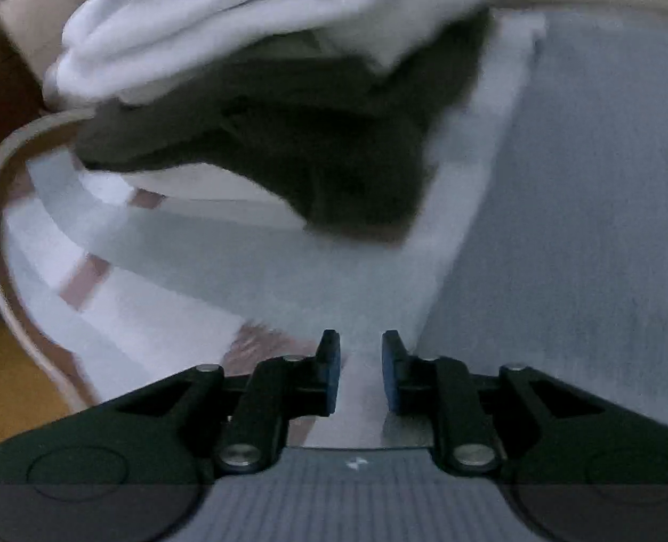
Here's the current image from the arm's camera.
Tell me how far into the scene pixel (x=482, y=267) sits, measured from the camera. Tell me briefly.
Around 0.178 meters.

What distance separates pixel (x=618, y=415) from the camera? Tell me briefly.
It's 0.062 meters away.

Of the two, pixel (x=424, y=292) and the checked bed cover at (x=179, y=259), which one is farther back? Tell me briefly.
The checked bed cover at (x=179, y=259) sits farther back.

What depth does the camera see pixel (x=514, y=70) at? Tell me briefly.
Depth: 0.261 meters.

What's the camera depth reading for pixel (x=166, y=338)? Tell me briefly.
The camera is 0.226 meters from pixel (x=166, y=338).

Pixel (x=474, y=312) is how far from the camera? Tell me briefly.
About 0.166 meters.

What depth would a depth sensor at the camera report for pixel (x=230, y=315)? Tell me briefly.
Roughly 0.221 meters.

